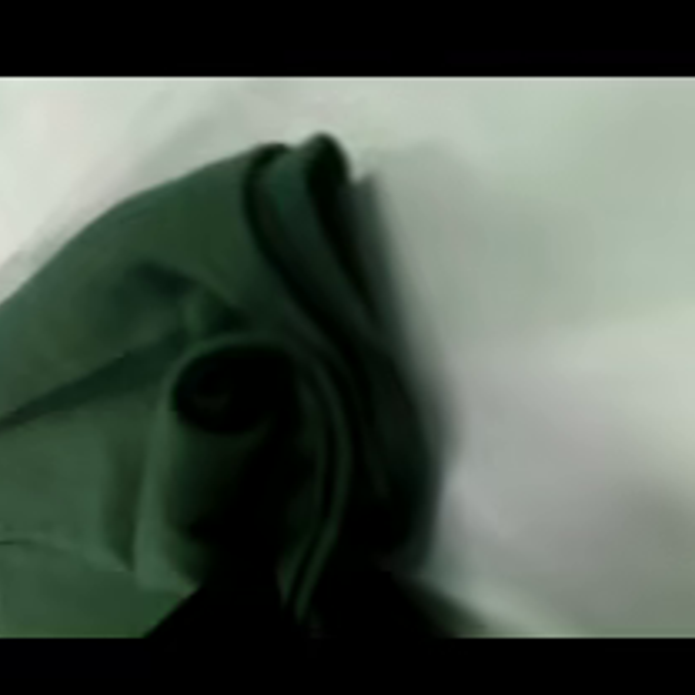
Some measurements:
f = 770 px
(1) I want to know how far pixel (532, 192) is from the camera. Give it in cm. Round it.
Solution: 11 centimeters.
(2) I want to know how far pixel (512, 352) is from the camera. Give it in cm. Round it.
Solution: 12 centimeters.
(3) I want to know how far pixel (646, 195) is from the camera. Give it in cm. Round it.
Solution: 10 centimeters.
(4) I want to know how far pixel (101, 145) is from the camera. Give it in cm. Round it.
Solution: 17 centimeters.
(5) I want to know how far pixel (61, 111) is from the camera. Give it in cm. Round it.
Solution: 17 centimeters.
(6) I want to know how far pixel (111, 195) is from the camera. Give it in cm. Round it.
Solution: 17 centimeters.
(7) At what distance from the camera does pixel (556, 456) appear, in cm? Round it.
Solution: 12 centimeters.
